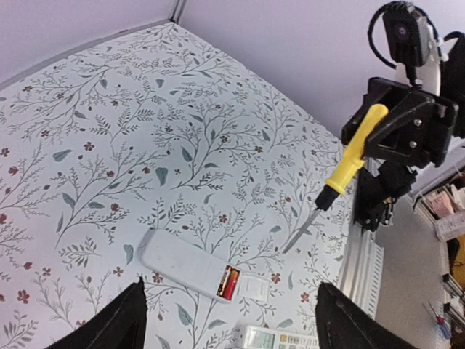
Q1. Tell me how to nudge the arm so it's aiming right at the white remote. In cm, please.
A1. right: 2.7 cm, then down: 22.1 cm

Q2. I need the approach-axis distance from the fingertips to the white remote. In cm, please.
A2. 9.0 cm

